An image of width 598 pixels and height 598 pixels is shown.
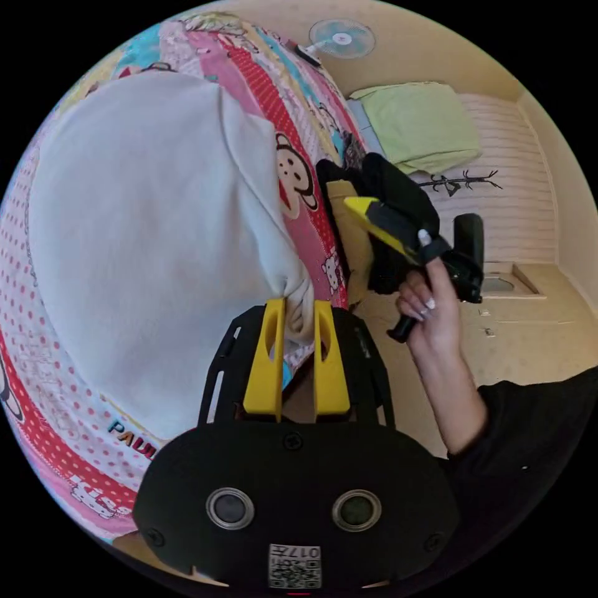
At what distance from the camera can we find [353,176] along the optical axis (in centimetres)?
32.6

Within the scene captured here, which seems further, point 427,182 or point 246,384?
point 427,182

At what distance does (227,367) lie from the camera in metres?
0.075

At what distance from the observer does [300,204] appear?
26.5cm

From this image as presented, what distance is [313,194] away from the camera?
11.68 inches

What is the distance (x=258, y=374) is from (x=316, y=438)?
0.127ft

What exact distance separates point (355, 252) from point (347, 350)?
0.325m

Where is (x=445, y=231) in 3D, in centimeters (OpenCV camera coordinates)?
(165.8, -86.1, 151.1)

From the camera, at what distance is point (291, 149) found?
0.257 meters

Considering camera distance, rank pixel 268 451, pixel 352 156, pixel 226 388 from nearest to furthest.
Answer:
1. pixel 268 451
2. pixel 226 388
3. pixel 352 156

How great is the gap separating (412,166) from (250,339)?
1.963 metres

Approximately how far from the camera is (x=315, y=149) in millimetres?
326

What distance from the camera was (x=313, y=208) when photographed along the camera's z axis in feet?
0.956

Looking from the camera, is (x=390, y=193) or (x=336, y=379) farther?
(x=390, y=193)

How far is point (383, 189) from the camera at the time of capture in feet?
0.950

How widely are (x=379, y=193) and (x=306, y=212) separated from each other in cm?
17.3

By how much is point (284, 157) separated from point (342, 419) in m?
0.358

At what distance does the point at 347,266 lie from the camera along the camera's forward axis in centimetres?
37.4

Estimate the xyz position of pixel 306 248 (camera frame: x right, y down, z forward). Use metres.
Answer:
(0.007, -0.093, 0.272)

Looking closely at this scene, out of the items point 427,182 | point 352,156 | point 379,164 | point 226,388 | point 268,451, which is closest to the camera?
point 268,451

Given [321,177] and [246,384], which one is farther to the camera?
[321,177]

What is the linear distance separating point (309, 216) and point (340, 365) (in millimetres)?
275

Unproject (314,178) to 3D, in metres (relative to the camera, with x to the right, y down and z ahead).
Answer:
(0.025, -0.263, 0.305)
